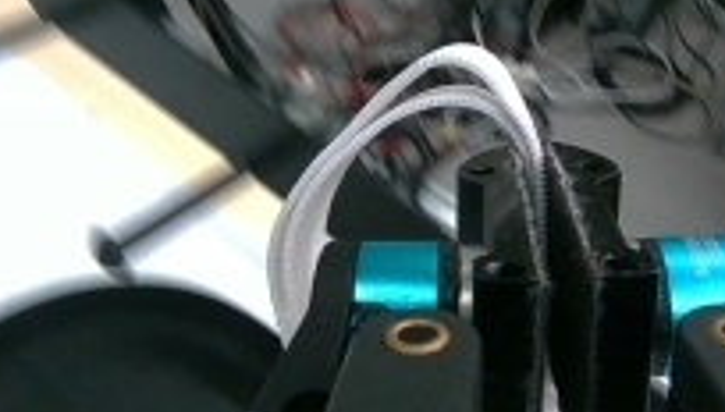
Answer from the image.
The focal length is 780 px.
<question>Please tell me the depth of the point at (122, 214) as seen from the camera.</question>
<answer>39 centimetres</answer>
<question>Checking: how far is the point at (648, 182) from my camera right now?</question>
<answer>135 centimetres</answer>
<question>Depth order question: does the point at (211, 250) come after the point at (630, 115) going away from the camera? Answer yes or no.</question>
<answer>no</answer>
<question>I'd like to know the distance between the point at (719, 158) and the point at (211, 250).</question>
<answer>128 centimetres</answer>
